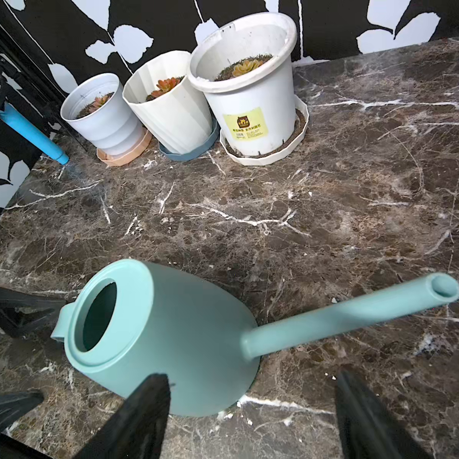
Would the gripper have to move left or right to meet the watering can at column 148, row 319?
Left
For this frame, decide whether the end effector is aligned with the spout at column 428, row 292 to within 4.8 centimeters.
No
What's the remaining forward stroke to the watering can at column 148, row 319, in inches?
Roughly 2.7 inches
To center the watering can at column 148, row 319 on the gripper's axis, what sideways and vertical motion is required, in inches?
2.7 inches to the left; 1.5 inches down
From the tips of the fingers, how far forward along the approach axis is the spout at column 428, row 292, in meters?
Roughly 0.073 meters
